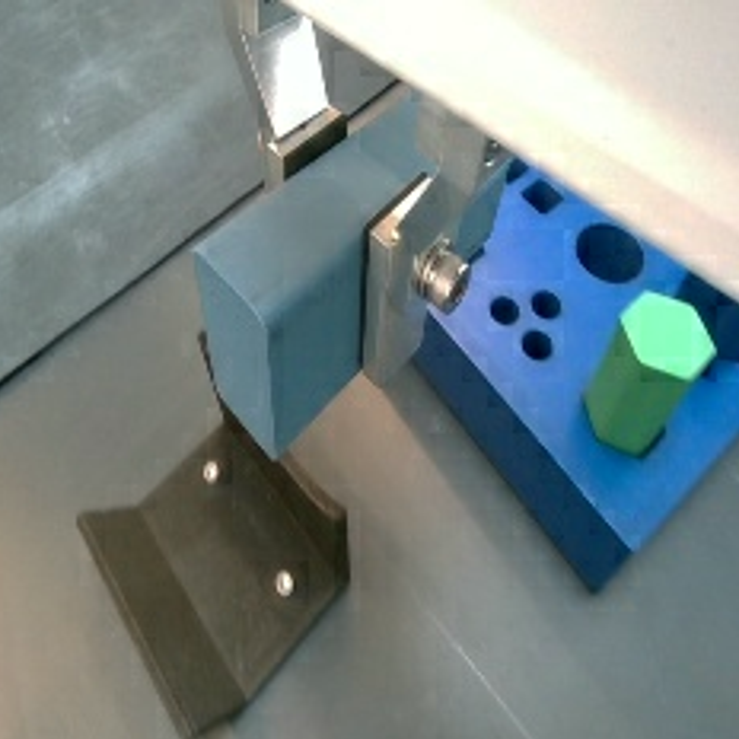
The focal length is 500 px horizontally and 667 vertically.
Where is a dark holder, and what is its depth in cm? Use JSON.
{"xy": [221, 578], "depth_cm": 29.4}
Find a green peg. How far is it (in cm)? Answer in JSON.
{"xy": [657, 367], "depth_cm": 22.5}
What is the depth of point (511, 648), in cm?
27.3
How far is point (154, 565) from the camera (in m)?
0.292
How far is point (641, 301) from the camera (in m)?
0.242
